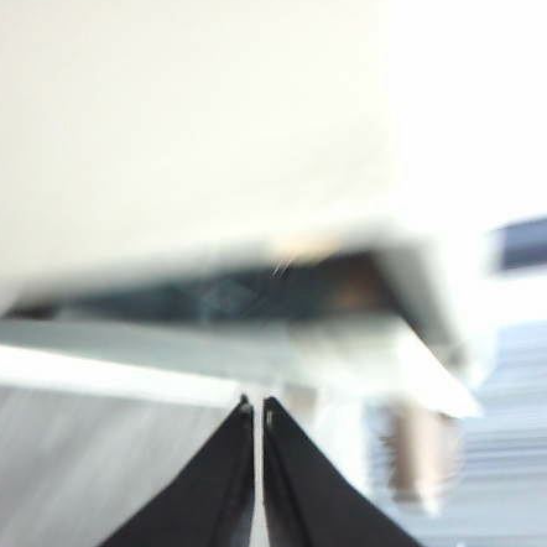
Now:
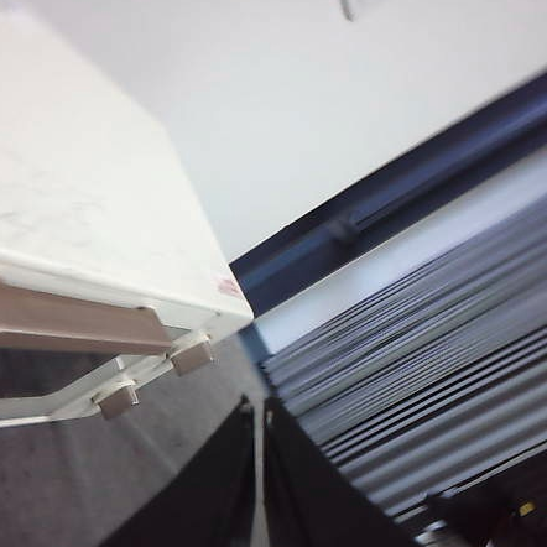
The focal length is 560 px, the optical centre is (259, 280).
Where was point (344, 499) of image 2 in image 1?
on the gripper
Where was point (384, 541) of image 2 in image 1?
on the gripper
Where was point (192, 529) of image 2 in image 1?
on the gripper
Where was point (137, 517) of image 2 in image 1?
on the gripper
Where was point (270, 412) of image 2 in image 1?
on the gripper
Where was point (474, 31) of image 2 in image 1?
out of view
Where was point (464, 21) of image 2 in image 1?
out of view
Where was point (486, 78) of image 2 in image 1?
out of view
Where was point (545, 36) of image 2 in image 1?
out of view
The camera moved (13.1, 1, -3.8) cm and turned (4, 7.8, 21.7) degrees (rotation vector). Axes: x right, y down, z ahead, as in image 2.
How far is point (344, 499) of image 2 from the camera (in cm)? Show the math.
Same point in image 1: it moves with the camera, so can't triangulate
Depth by eye ≈ 7.9 cm
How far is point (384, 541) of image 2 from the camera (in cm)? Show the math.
Same point in image 1: it moves with the camera, so can't triangulate
Depth by eye ≈ 7.0 cm
